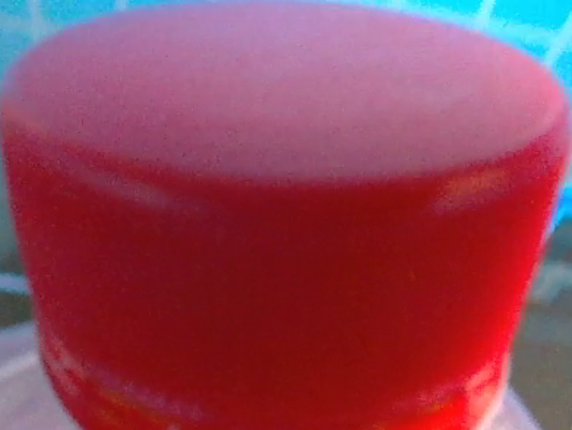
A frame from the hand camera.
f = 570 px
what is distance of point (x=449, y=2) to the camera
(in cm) 24.1
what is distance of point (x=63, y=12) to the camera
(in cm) 24.0
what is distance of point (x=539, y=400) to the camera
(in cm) 45.8
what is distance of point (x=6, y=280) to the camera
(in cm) 36.3
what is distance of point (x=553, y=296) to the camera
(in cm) 37.1
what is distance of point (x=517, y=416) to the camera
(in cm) 19.9
